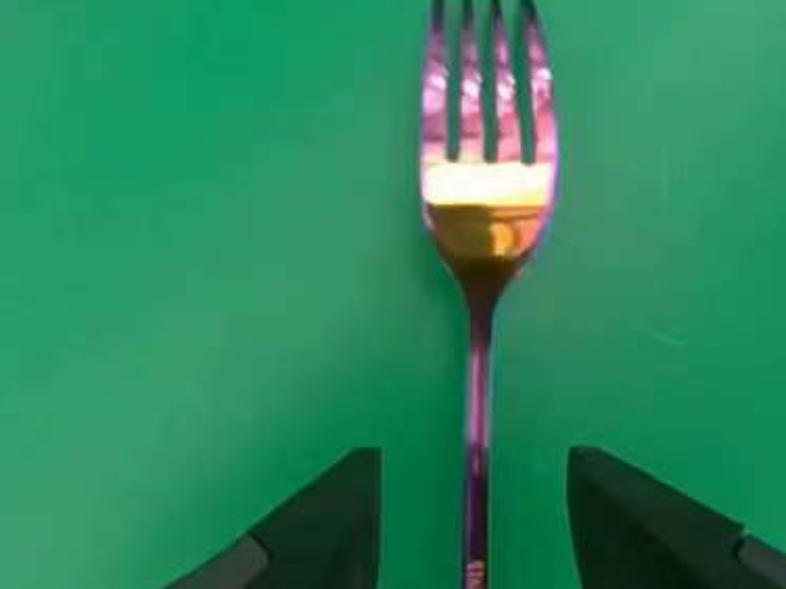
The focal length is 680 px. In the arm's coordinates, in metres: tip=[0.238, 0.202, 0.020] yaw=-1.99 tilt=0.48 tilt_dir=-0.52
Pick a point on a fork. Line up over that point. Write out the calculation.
Fork: at (488, 189)
Where the gripper would land: (471, 477)
Gap right in the picture ≈ 0.002 m
Gap up in the picture ≈ 0.054 m
Picture right, in the arm's axes = (cos(yaw), sin(yaw)) = (cos(-1.99), sin(-1.99)) = (-0.407, -0.913)
Picture up, in the arm's axes = (-sin(yaw), cos(yaw)) = (0.913, -0.407)
Move = gap right × picture right + gap up × picture up = 0.002 × (-0.407, -0.913) + 0.054 × (0.913, -0.407) = (0.048, -0.024) m
Target = tip + move = (0.238, 0.202) + (0.048, -0.024) = (0.286, 0.178) m
Length of the move = √(0.048² + (-0.024)²) = 0.054 m
Already lined up (within 0.02 m)? 0.054 ≥ 0.02, so no
